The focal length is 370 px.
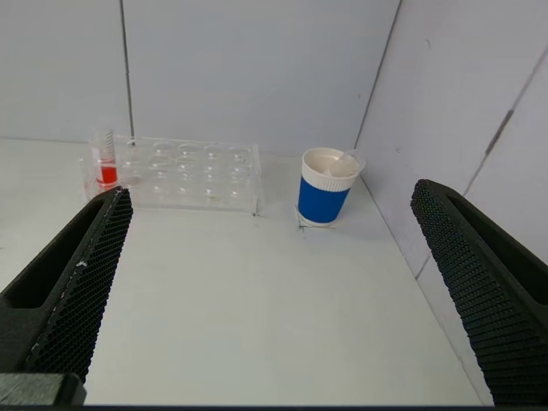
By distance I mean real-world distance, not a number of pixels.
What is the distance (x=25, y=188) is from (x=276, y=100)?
1.326 feet

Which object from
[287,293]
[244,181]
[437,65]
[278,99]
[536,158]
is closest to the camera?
[536,158]

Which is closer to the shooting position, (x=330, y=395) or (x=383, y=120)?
(x=330, y=395)

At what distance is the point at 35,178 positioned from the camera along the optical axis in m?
0.511

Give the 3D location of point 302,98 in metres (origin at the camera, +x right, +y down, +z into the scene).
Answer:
(0.046, -0.178, 0.628)

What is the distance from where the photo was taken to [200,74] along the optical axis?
0.582 m

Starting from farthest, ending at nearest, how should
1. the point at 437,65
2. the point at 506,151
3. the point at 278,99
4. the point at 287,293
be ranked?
1. the point at 278,99
2. the point at 437,65
3. the point at 287,293
4. the point at 506,151

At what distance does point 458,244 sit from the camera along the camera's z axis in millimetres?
101

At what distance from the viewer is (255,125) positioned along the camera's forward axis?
2.122ft

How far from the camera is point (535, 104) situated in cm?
31.9

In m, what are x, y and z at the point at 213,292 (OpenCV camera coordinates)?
(-0.067, 0.095, 0.402)

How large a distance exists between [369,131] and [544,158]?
13.58 inches

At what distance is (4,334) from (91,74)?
0.593m

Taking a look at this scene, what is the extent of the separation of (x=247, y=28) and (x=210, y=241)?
1.056 ft

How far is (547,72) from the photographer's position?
31.0 centimetres

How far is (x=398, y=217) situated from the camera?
0.523m

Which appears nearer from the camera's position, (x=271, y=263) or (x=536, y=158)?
(x=536, y=158)

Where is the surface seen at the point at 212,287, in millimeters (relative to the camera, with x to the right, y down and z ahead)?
(-69, 92, 407)

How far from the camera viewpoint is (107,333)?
0.342 metres

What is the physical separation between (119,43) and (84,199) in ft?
0.788

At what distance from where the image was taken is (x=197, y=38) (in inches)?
21.62

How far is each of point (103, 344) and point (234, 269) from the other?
0.161 m

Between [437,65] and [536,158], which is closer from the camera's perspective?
[536,158]
